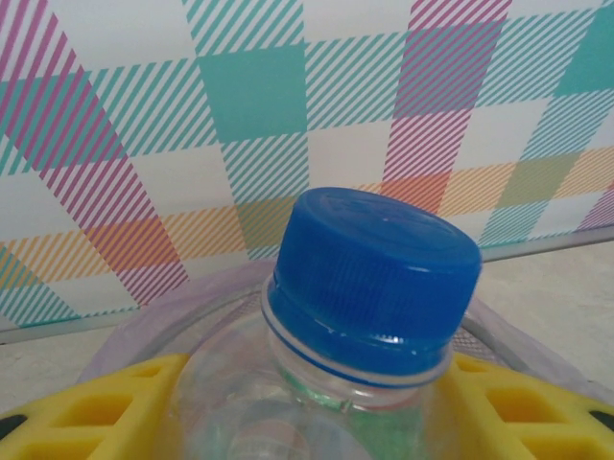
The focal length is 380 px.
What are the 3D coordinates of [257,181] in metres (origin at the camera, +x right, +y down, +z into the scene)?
(-0.048, -0.054, 0.413)

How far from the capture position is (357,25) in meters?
0.301

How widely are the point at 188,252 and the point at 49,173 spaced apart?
179mm

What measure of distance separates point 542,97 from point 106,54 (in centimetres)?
41.5

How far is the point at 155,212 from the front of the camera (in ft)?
1.382

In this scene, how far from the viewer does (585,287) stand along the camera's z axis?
533 mm

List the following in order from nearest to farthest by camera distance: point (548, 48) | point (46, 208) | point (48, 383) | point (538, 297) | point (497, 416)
1. point (497, 416)
2. point (548, 48)
3. point (46, 208)
4. point (48, 383)
5. point (538, 297)

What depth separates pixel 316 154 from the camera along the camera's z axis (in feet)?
1.307

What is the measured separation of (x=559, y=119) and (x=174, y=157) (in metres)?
0.422

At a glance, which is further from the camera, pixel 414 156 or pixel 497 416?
pixel 414 156

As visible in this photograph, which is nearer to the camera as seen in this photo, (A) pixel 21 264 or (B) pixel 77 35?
(B) pixel 77 35

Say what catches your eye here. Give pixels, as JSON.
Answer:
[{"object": "blue-capped bottle", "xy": [374, 264]}]

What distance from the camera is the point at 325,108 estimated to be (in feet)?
1.171

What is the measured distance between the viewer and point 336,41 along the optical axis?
1.012 ft

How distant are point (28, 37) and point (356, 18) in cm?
24.3

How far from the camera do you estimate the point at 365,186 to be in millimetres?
448

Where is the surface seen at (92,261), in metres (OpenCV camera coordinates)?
(-0.259, 0.037, 0.464)

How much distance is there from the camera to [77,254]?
0.450 meters
